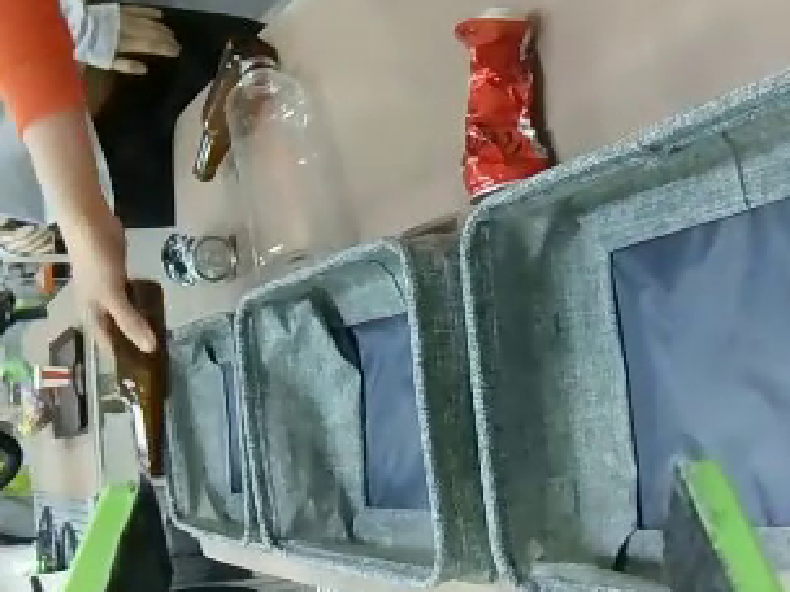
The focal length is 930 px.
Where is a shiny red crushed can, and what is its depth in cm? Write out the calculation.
Pixel: (508, 149)
Endpoints: (468, 107), (540, 96)
Size in the image = sqrt((540 - 468)**2 + (107 - 96)**2) = 73 px
True size ~ 4.8 cm
Depth = focal length * true size / size in the image = 930 * 4.8 / 73 = 61.2 cm
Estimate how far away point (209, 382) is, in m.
1.05
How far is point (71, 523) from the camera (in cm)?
257.4
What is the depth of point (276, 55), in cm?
98.5
